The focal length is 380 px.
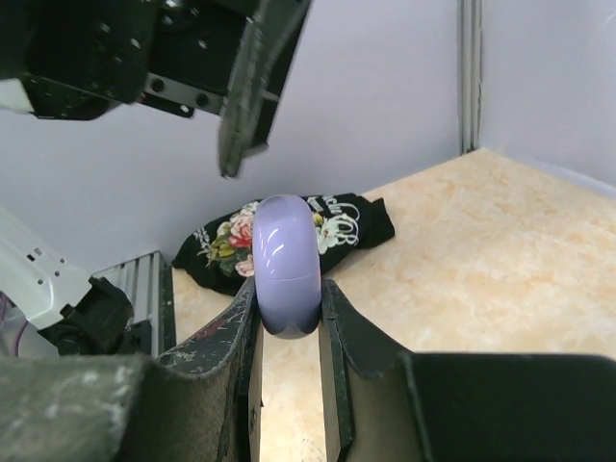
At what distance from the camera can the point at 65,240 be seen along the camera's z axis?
2.303 feet

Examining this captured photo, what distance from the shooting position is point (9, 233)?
1.243ft

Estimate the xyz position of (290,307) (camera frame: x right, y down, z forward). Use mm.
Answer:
(-5, 21, 110)

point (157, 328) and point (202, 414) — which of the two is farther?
point (157, 328)

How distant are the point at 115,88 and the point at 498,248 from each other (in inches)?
21.48

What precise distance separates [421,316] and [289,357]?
17.8cm

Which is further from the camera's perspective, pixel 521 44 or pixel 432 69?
pixel 432 69

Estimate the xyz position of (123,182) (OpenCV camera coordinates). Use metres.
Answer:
(-0.336, -0.094, 0.685)

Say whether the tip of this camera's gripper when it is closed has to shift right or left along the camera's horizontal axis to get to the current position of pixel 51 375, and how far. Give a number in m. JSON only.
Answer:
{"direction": "left", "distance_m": 0.018}

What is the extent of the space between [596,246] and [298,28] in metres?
0.548

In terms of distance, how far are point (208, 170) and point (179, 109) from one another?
56.3 cm

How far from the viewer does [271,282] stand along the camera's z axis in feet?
0.356

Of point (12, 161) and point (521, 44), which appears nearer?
point (12, 161)

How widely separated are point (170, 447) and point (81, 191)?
742mm

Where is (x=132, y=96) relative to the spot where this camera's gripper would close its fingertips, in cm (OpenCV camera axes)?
(-7.2, -7.9, 1.2)

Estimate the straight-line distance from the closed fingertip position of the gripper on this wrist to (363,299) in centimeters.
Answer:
40.0

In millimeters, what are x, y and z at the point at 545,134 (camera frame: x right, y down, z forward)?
(441, -185, 693)

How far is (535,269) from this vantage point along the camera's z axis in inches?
20.02

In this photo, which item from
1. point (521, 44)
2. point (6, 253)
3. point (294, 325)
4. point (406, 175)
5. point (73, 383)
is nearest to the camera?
point (73, 383)

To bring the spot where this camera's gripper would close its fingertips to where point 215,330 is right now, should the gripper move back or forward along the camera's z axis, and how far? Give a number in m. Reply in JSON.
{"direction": "back", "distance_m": 0.055}

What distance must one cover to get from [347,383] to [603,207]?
0.687 meters

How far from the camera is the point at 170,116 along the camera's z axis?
65.6cm

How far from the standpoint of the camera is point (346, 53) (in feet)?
2.294

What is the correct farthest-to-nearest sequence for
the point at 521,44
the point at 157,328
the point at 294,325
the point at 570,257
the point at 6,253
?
the point at 521,44 > the point at 157,328 > the point at 570,257 > the point at 6,253 > the point at 294,325

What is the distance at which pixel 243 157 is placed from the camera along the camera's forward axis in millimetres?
107

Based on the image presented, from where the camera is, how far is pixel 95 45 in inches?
5.87

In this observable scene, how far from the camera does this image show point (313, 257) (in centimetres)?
11.3
